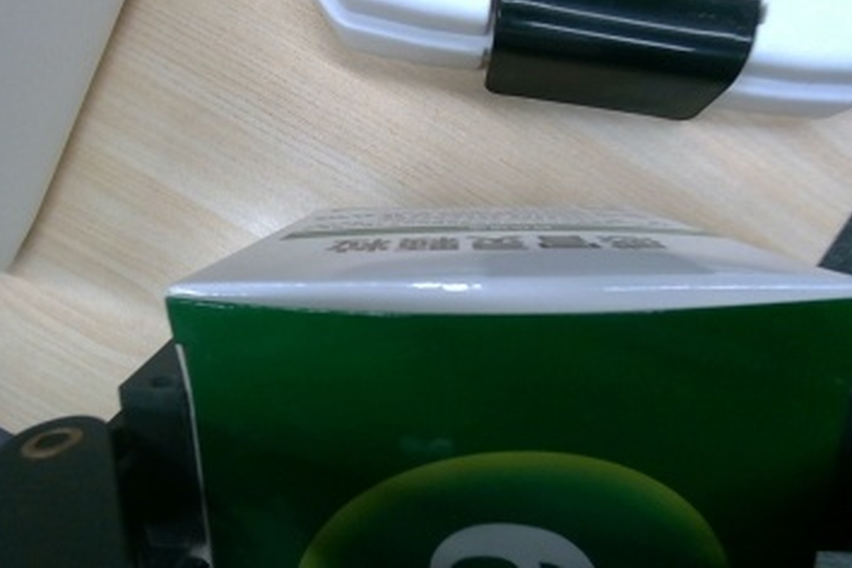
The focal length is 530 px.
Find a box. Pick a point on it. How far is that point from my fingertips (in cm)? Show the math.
Where the fingertips would meet: pixel (476, 309), depth ≈ 11.2 cm
Box: pixel (509, 386), depth ≈ 5.5 cm
Ahead = object depth − fingertip depth = 5.5 − 11.2 = -5.7 cm
Right of the fingertips ≈ -0.1 cm
Down from the fingertips ≈ 0.5 cm
Straight-line distance = √(ahead² + right² + down²) = √((-5.7)² + (-0.1)² + 0.5²) = 5.7 cm
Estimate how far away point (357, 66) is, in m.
0.165
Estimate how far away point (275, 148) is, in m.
0.169
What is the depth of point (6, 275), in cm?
17.8
